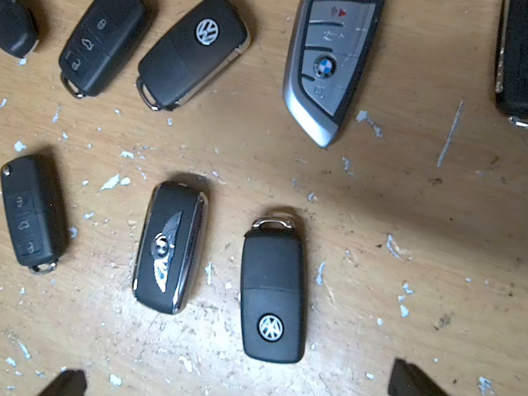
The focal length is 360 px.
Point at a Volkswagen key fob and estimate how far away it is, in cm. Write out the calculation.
Location: (272, 297)
Edges: (240, 290), (305, 290)
Apparent span = 305 − 240 = 65 px
Physical span ≈ 3.2 cm
Distance = focal length × physical span ÷ apparent span = 360 × 3.2 ÷ 65 = 17.7 cm
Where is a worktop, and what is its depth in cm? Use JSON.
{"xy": [491, 279], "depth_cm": 17.2}
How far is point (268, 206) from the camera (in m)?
0.199
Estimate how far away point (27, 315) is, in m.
0.241
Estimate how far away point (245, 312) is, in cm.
18.5
